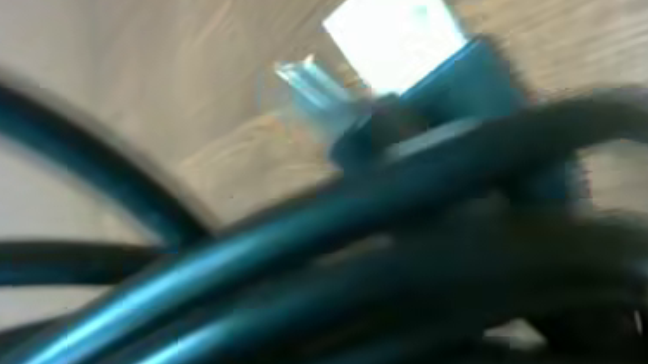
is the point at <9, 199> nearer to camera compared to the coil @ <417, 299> No.
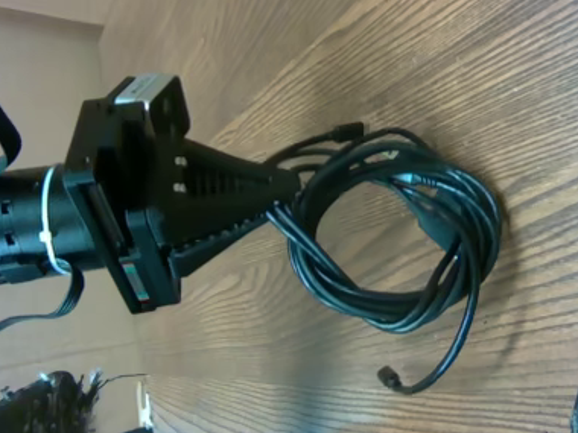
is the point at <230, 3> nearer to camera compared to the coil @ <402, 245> No.
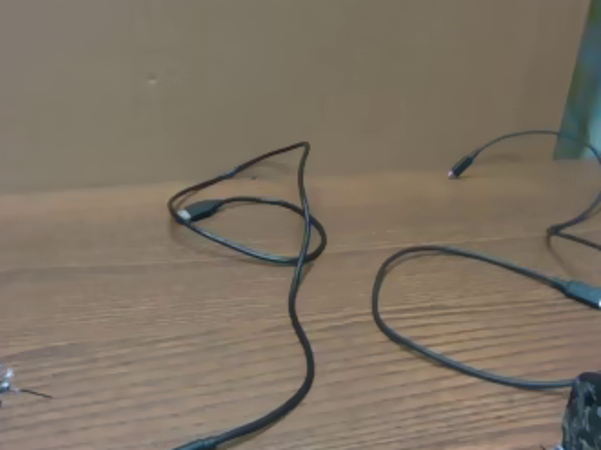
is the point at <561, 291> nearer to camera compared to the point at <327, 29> Yes.
